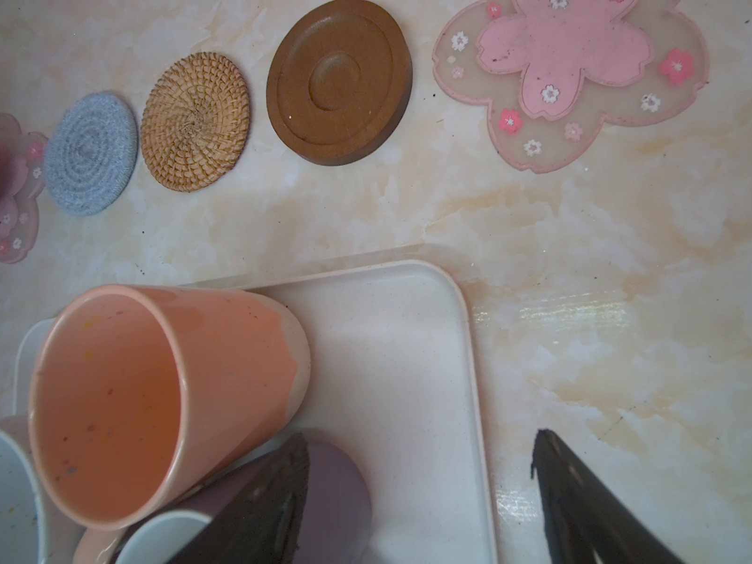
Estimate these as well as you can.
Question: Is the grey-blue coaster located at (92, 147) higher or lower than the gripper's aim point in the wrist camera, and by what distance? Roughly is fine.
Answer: Looks like 6 centimeters up.

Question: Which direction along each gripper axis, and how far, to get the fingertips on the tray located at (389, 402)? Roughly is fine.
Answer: Shift 2 centimeters to the left, 6 centimeters down and 8 centimeters forward.

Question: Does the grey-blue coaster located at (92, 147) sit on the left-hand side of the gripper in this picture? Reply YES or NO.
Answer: YES

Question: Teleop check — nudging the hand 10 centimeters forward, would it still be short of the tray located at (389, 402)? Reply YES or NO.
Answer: NO

